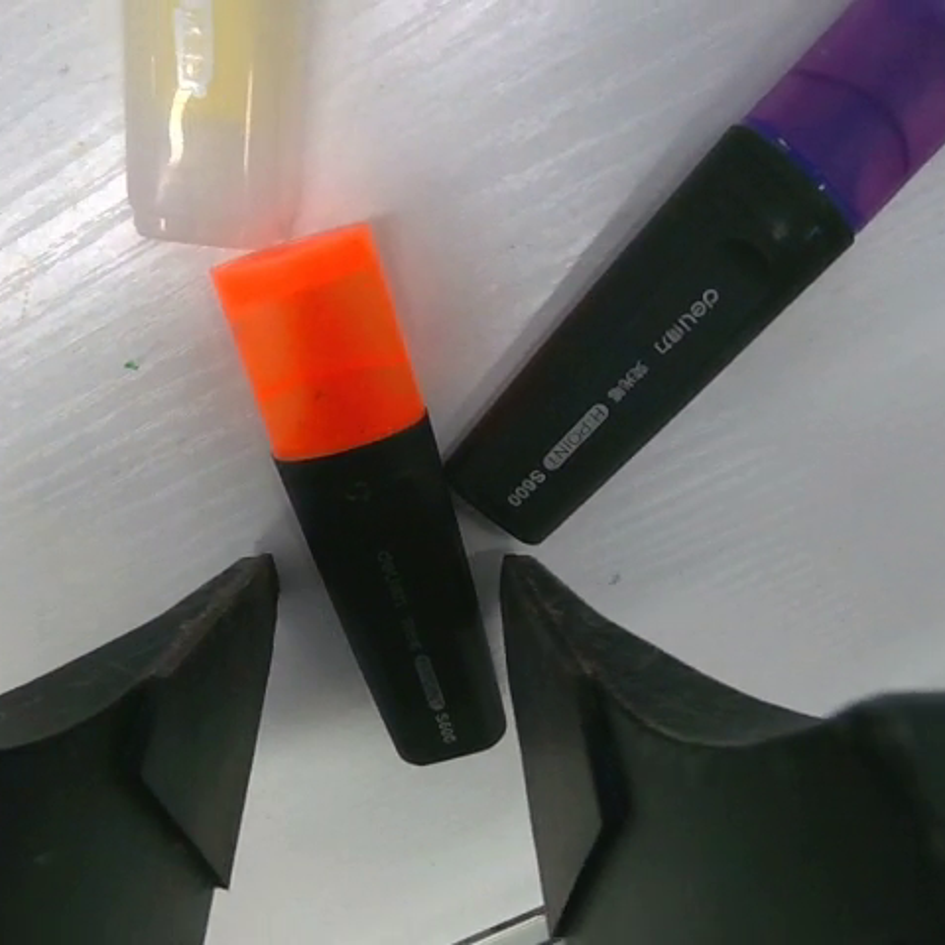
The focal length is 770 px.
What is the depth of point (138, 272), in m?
0.126
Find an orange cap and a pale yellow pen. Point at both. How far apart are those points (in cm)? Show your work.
Orange cap: pixel (319, 341), depth ≈ 11.9 cm
Pale yellow pen: pixel (215, 99), depth ≈ 10.8 cm
Gap across the image ≈ 3.5 cm
Depth gap = 11.9 - 10.8 = 1.1 cm
Distance = √(gap across the image² + depth gap²) = √(3.5² + 1.1²) = 3.7 cm
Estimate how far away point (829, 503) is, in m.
0.151
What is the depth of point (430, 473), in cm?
13.2
